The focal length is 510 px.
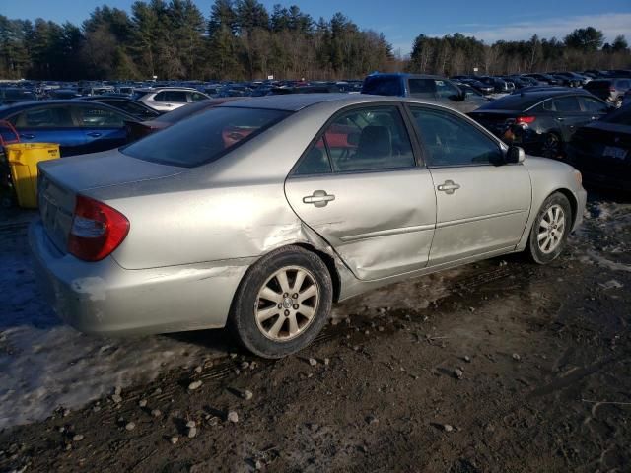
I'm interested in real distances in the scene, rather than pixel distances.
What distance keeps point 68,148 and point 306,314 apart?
666 centimetres

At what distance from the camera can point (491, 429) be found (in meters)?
2.57

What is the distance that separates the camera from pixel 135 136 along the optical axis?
7.38 meters

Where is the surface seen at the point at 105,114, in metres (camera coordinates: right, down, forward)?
(-3.57, -2.07, 8.68)

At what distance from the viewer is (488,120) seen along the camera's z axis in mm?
10008

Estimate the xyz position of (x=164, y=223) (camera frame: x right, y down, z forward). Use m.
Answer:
(-0.78, -0.07, 2.64)

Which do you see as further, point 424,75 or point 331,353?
point 424,75

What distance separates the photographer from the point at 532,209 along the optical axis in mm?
4461

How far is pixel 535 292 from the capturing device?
14.0ft

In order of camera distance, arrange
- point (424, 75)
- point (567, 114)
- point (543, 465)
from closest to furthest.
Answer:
point (543, 465)
point (567, 114)
point (424, 75)

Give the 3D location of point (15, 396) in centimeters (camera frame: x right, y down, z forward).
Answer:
(-163, 87, 276)

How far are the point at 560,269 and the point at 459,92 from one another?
8.75 m

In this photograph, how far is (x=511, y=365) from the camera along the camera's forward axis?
10.4 ft

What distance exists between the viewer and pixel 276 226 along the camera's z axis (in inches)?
116

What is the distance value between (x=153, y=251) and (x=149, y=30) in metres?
87.0

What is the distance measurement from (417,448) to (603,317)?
2.19 meters

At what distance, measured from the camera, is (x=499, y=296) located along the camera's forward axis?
4203 millimetres

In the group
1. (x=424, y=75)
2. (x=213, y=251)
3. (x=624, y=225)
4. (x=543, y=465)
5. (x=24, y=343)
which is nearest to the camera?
(x=543, y=465)

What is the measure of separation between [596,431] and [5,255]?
4982 mm

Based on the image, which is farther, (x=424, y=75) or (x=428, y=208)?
(x=424, y=75)

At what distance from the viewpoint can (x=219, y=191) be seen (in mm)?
2795

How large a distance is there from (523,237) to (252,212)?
275cm
